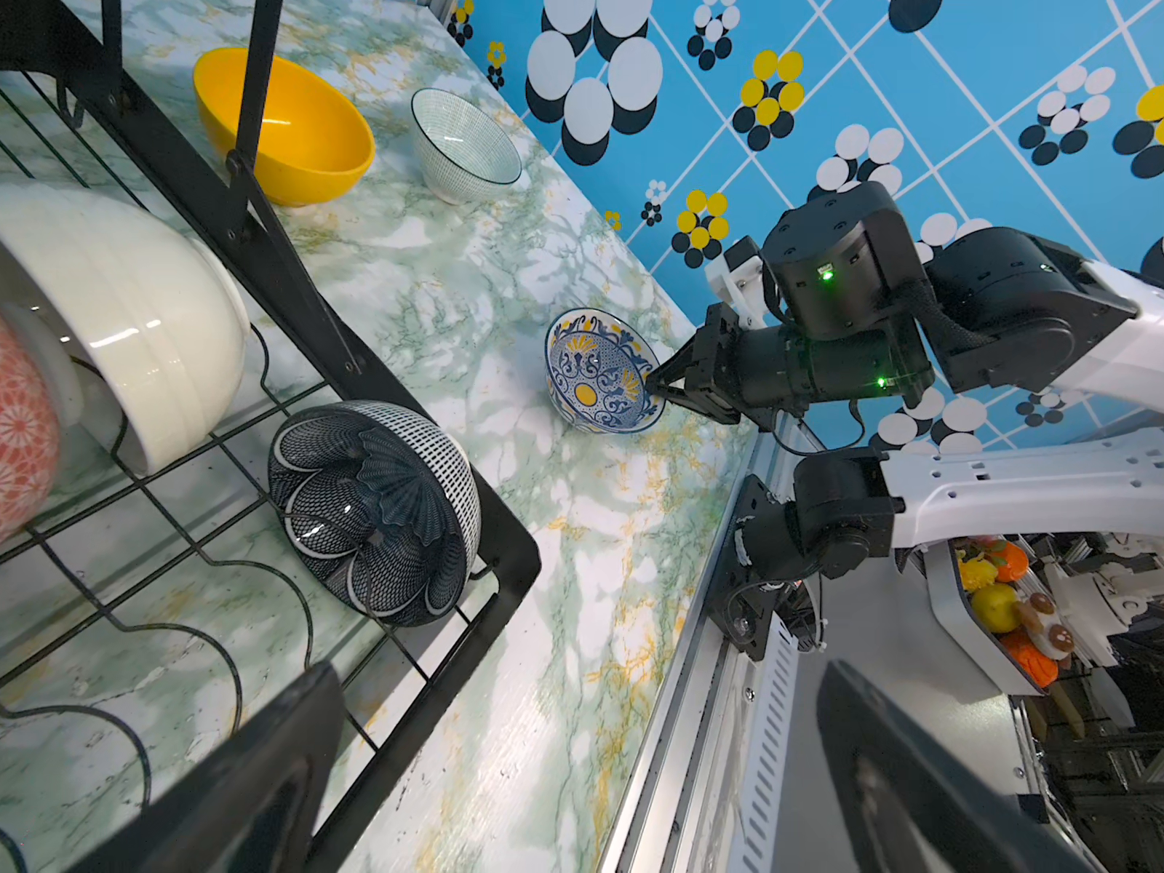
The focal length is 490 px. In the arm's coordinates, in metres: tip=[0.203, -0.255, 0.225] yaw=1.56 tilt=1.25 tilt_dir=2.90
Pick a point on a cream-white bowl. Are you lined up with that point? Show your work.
Cream-white bowl: at (128, 289)
Spot straight below the gripper: (310, 786)
Offset right in the image ≈ -0.129 m
Offset up in the image ≈ 0.120 m
Image right, in the arm's axes = (cos(yaw), sin(yaw)) = (cos(1.56), sin(1.56)) = (0.011, 1.000)
Image up, in the arm's axes = (-sin(yaw), cos(yaw)) = (-1.000, 0.011)
Move = offset right × image right + offset up × image up = -0.129 × (0.011, 1.000) + 0.120 × (-1.000, 0.011) = (-0.121, -0.128) m
New position = tip + move = (0.203, -0.255) + (-0.121, -0.128) = (0.082, -0.383) m
Length of the move = √((-0.121)² + (-0.128)²) = 0.176 m
Lined up (within 0.02 m)? 0.176 ≥ 0.02, so no
